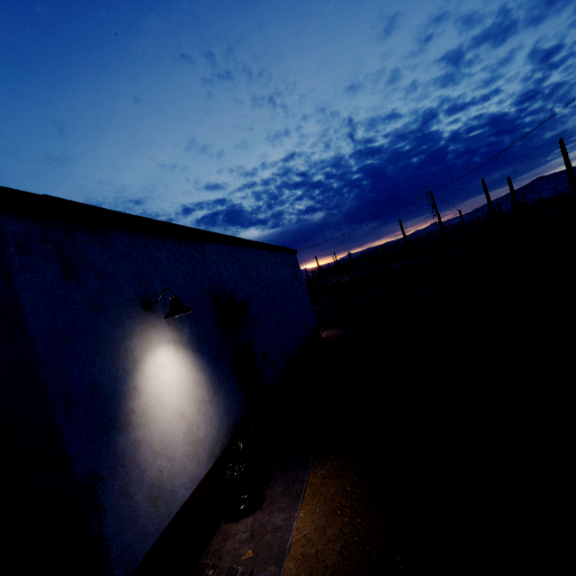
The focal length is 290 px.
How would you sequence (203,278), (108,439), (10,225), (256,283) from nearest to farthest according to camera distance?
(10,225) < (108,439) < (203,278) < (256,283)

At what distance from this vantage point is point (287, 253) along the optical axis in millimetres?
13977

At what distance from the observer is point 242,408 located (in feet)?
20.1

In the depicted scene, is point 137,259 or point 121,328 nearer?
point 121,328

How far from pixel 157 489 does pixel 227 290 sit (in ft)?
13.8

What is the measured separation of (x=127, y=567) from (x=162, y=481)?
0.83 meters

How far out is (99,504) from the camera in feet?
9.82

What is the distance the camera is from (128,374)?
3.76 meters

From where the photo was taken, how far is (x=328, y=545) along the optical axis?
3.61 metres

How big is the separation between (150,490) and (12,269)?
299cm

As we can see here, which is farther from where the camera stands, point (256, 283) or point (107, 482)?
point (256, 283)

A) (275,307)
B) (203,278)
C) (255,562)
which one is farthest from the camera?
(275,307)

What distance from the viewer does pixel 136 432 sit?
363cm

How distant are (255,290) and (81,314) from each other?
5.52m

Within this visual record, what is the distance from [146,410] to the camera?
12.7 feet

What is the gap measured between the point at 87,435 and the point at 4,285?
1752mm

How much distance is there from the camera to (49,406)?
9.39 ft

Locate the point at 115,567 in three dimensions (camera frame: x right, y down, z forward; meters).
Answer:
(-1.77, 2.88, 2.96)

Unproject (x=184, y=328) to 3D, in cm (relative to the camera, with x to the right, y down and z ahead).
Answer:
(-184, 71, 509)

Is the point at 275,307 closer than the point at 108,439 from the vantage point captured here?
No

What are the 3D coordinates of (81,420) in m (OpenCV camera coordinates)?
(-2.20, 1.41, 3.06)

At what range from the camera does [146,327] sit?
4.28 metres

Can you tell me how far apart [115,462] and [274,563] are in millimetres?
2319
